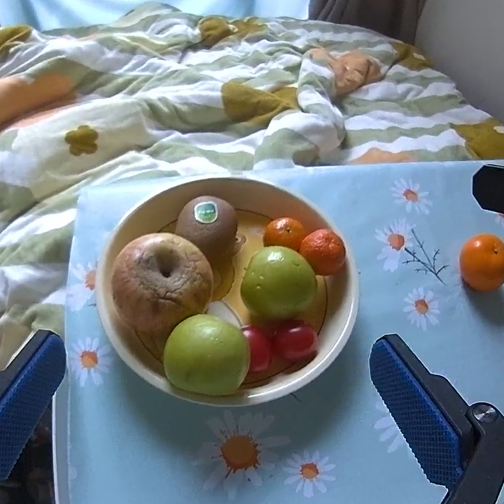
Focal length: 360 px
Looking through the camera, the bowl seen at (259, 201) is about 329 millimeters away.
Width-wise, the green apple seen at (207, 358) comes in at 51 millimeters.
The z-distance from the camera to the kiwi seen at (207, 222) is 284 millimeters.
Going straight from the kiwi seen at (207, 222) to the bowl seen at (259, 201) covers 67 millimeters.
